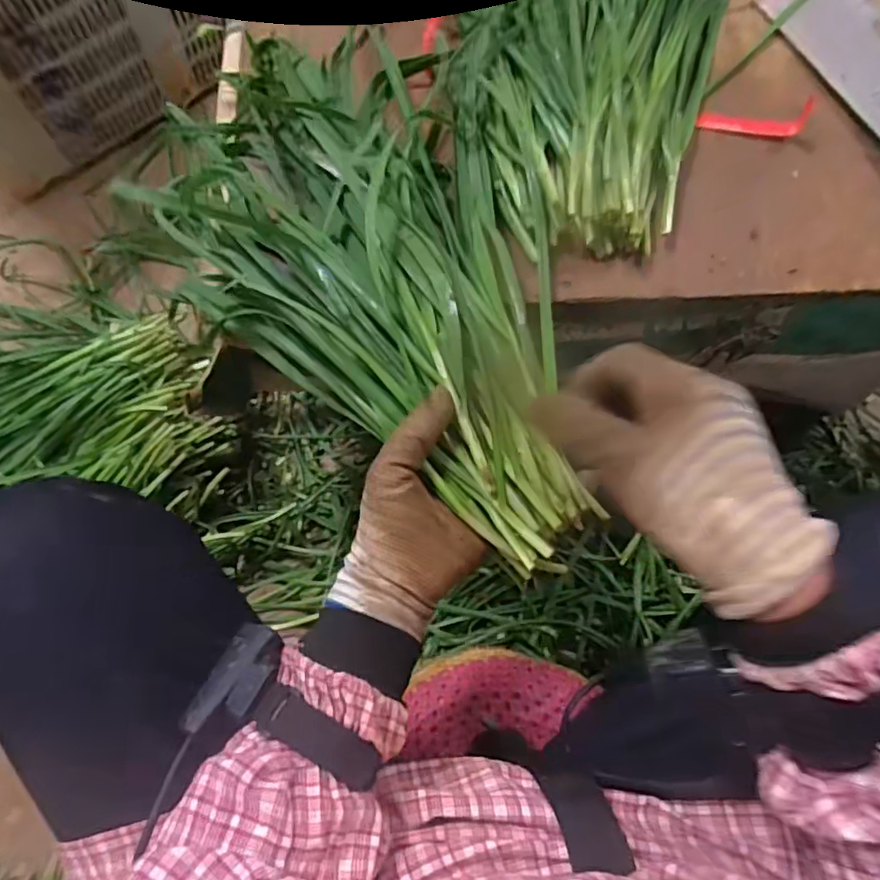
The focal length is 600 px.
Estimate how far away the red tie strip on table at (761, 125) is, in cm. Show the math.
Edge pixels: (697, 128), (812, 113)
True size ≈ 8.3 cm
Size in the image = sqrt((812 - 697)^2 + (128 - 113)^2) = 116 px
Depth = focal length * true size / size in the image = 600 * 8.3 / 116 = 42.9 cm
